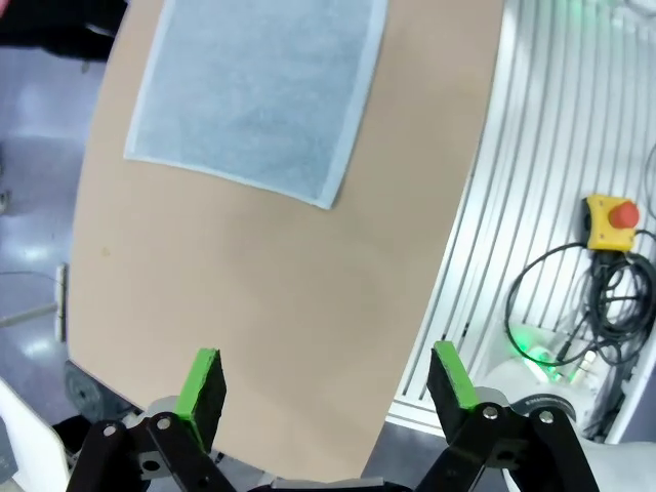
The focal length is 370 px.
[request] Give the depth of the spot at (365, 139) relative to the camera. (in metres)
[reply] 0.43 metres.
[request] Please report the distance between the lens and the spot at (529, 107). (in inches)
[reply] 19 inches.
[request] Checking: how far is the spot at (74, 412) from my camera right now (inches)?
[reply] 76 inches.
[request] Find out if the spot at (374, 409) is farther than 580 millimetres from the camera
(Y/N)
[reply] N.
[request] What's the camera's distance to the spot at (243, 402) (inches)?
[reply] 20 inches.
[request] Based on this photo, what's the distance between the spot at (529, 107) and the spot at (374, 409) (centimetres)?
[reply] 50 centimetres.
